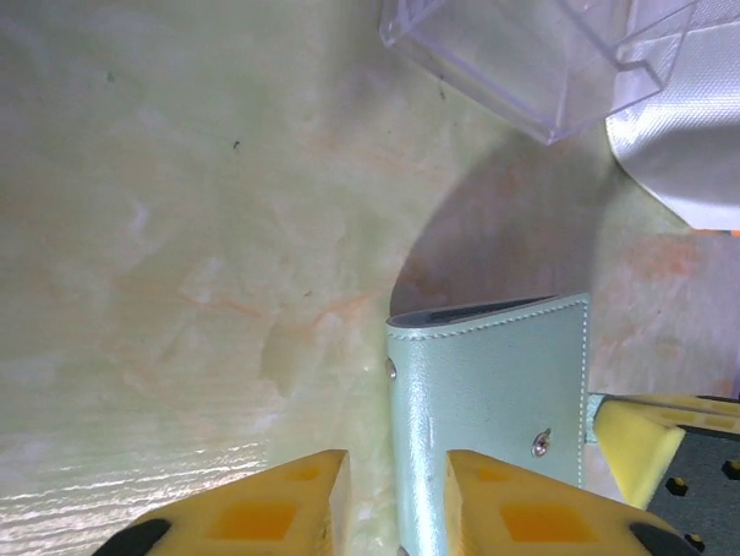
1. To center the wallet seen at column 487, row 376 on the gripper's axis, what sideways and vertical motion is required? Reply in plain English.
You'd move 0.029 meters to the right and 0.027 meters down.
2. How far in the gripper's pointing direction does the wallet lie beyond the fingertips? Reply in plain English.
About 0.055 meters.
